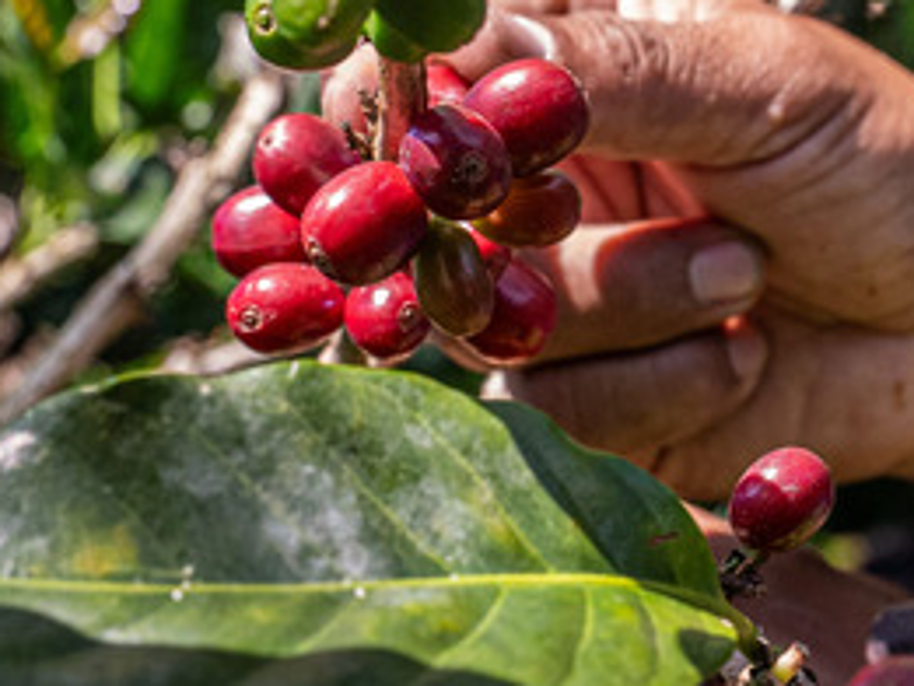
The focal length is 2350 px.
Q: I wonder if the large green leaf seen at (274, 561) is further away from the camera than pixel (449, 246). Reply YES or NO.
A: NO.
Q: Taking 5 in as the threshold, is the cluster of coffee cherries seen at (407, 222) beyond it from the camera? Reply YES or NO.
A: YES.
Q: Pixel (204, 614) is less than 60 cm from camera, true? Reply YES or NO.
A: YES.
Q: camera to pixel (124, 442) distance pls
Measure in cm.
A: Close to 27.0 cm.
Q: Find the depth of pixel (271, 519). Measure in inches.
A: 10.7 in from the camera.
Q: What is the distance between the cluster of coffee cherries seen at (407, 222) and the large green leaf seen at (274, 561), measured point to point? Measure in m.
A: About 0.056 m, straight-line.
